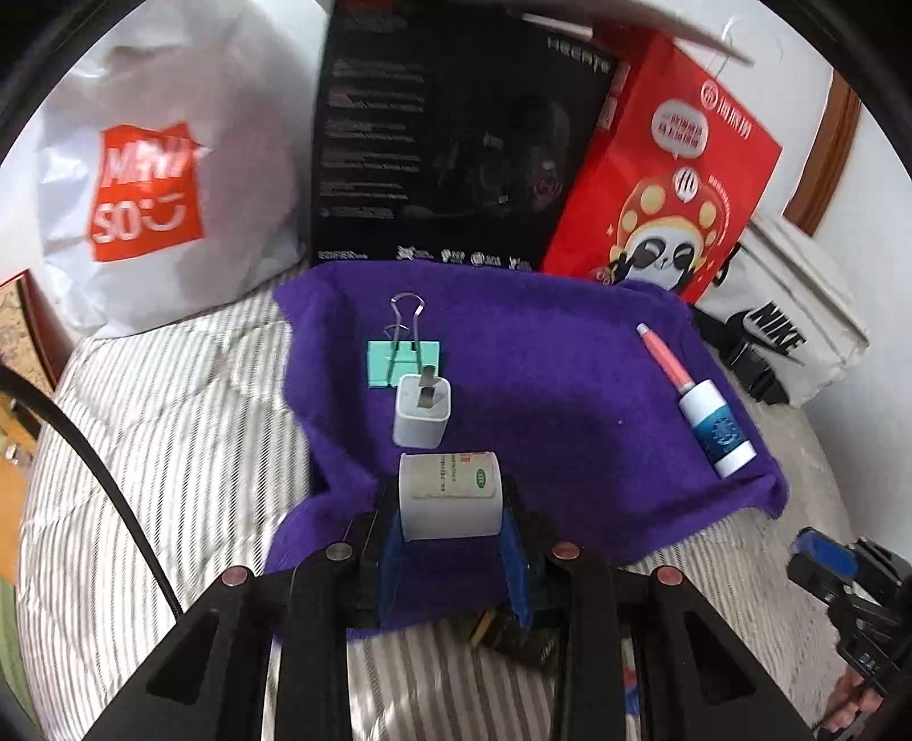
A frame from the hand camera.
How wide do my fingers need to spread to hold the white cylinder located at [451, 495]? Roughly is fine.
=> about 3 centimeters
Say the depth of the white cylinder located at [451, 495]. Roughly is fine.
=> about 10 centimeters
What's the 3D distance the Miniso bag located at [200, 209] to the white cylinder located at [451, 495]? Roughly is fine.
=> about 19 centimeters
